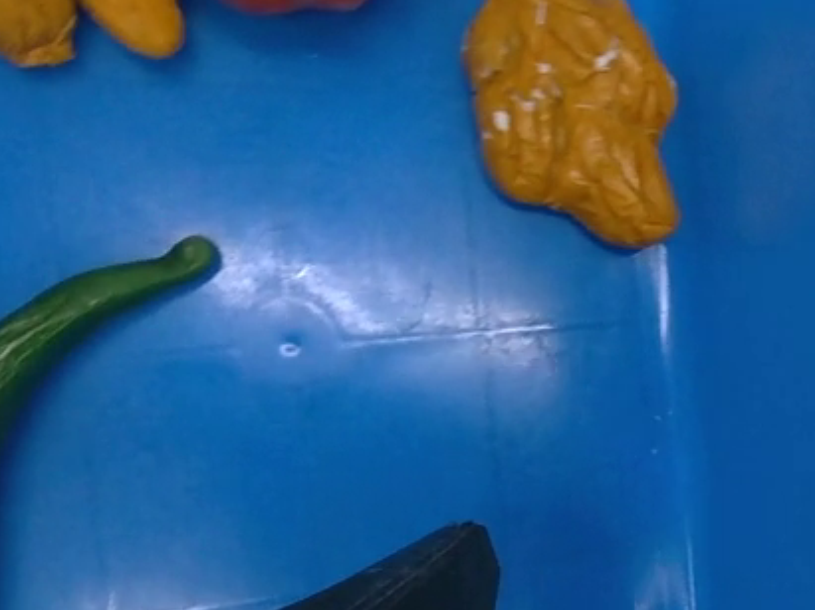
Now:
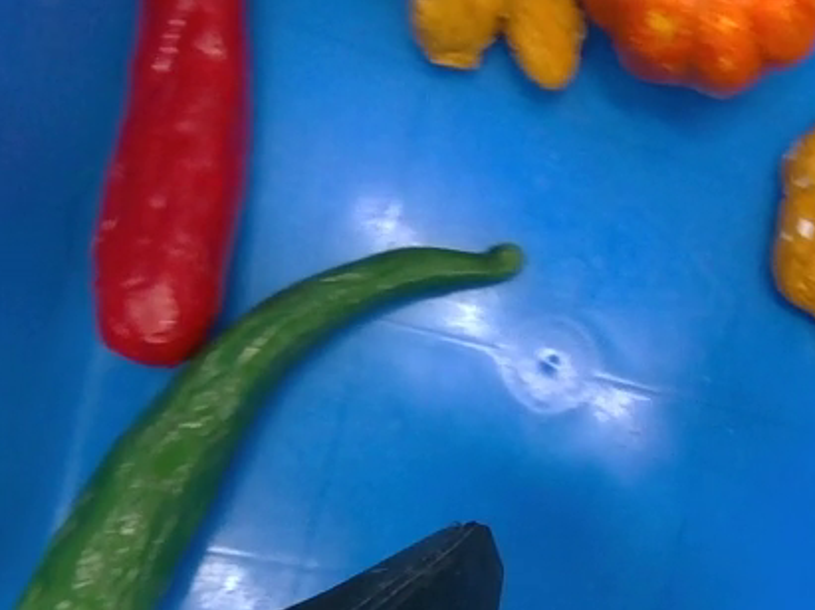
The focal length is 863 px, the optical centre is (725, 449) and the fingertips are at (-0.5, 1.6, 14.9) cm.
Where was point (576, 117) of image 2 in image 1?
[211, 78]
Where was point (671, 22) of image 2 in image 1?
out of view
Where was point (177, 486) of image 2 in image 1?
out of view
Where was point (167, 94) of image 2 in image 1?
out of view
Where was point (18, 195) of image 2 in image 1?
out of view
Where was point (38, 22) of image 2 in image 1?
out of view
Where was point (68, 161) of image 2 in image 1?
out of view
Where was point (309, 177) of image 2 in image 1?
out of view
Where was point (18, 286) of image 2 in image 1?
out of view
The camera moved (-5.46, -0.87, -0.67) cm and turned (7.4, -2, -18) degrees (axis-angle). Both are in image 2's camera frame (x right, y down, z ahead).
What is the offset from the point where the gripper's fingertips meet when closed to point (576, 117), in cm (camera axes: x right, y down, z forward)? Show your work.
Same point in image 1: (211, 78)
Lens distortion: small
Corrected for the turn = (211, 78) rotated by (-7.4, 2, 18) degrees = (389, 84)
Shift in x = 389 - 576 = -187 px
Pixels from centre = 389 - 725 = -336 px
Depth = (focal length * move right - pixels from centre * move ahead) / shift = (863 * (-5.46) - (-336) * (-0.67)) / (-187) = (-4711.98 - 225.12) / (-187) = -4937.1 / (-187) = 26.4 cm
Right of the camera = (x - centre x) * depth / focal length = (576 - 725) * 26.4 / 863 = -4.6 cm
Down from the camera = (y - centre y) * depth / focal length = (117 - 449) * 26.4 / 863 = -10.2 cm
From the fingertips = (right, down, depth) - fingertips = (-4.6, -10.2, 26.4) - (-0.5, 1.6, 14.9) = (-4.1, -11.8, 11.5) cm
Would the fingertips close on that exact spot? no
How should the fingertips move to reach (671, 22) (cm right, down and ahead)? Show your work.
Same point in image 1: out of view, so can't triangulate
Depth ~ 23.0 cm
Right of the camera = (x - centre x) * depth / focal length = (671 - 725) * 23.0 / 863 = -1.4 cm
Down from the camera = (y - centre y) * depth / focal length = (22 - 449) * 23.0 / 863 = -11.4 cm
From the fingertips = (right, down, depth) - fingertips = (-1.4, -11.4, 23.0) - (-0.5, 1.6, 14.9) = (-0.9, -13.0, 8.1) cm
Would the fingertips close on that exact spot? no
